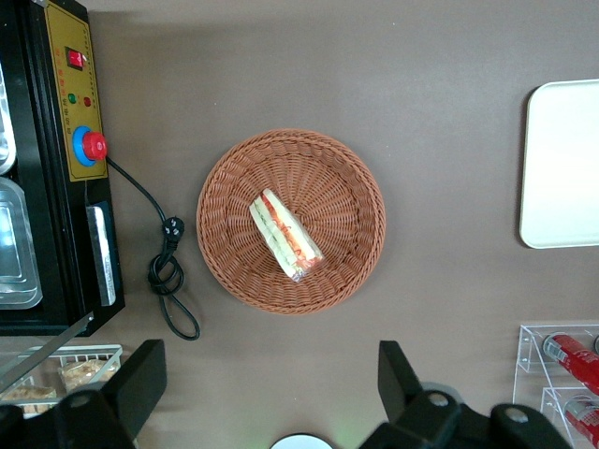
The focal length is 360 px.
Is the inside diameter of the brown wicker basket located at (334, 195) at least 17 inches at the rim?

no

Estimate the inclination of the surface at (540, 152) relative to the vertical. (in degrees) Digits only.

89

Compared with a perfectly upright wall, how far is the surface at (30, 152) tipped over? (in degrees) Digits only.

89

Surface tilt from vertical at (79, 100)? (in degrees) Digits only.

4

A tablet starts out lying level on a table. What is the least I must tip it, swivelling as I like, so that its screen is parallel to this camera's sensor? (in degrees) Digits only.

12

